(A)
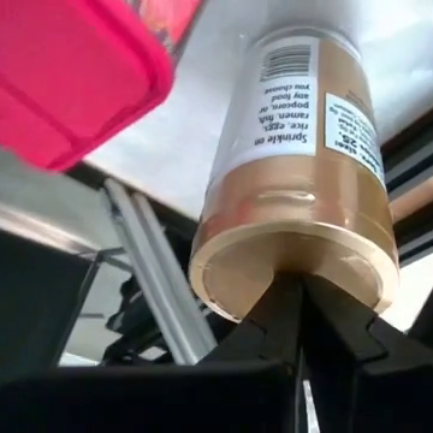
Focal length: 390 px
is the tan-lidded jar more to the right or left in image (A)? right
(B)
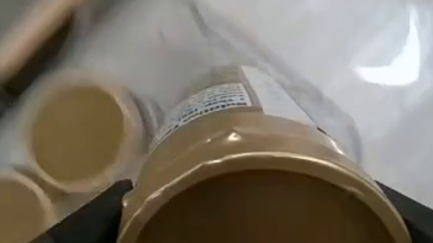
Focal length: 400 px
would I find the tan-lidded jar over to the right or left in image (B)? left
